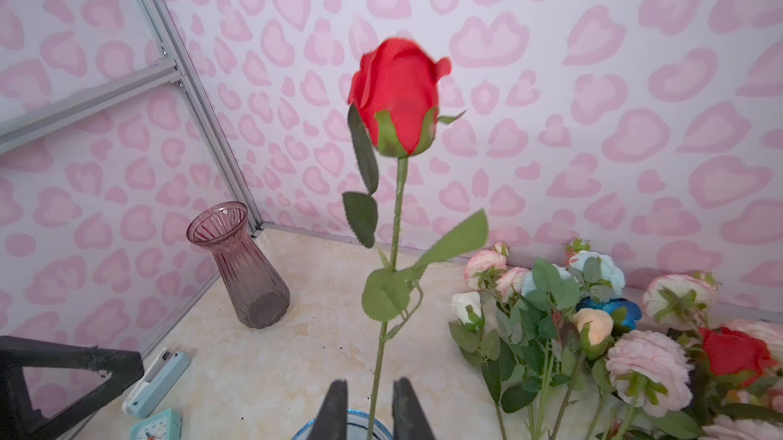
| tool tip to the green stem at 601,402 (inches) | 17.6 |
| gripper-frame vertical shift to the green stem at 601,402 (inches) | 11.0 down |
